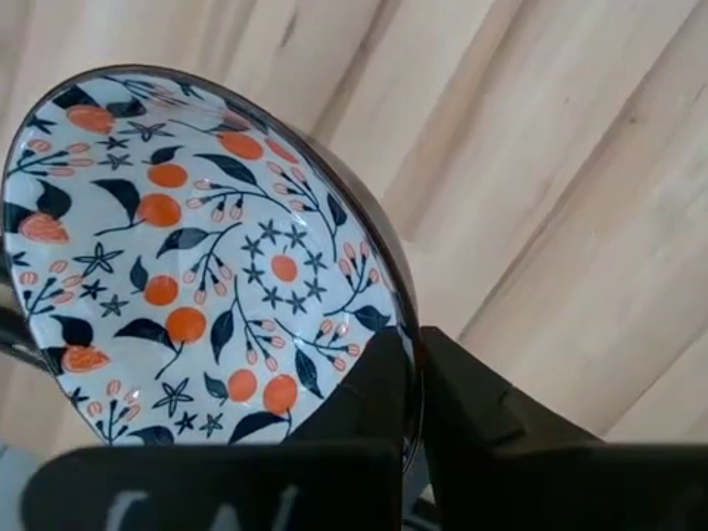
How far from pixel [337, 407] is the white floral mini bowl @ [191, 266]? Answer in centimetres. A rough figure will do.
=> 10 centimeters.
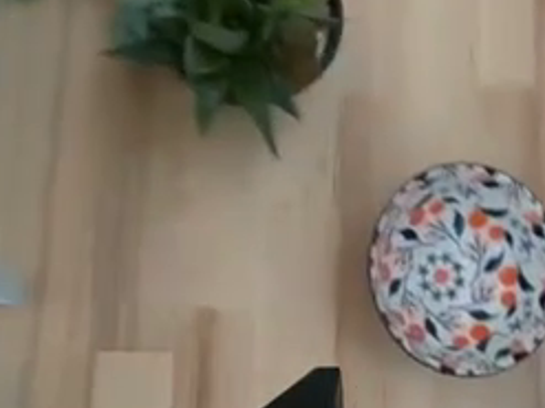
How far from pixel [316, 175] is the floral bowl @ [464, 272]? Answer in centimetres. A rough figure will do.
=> 11 centimeters.
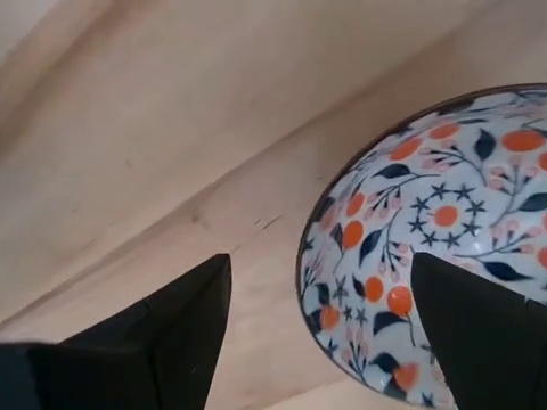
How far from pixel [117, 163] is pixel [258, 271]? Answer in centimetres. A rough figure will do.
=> 9 centimeters.
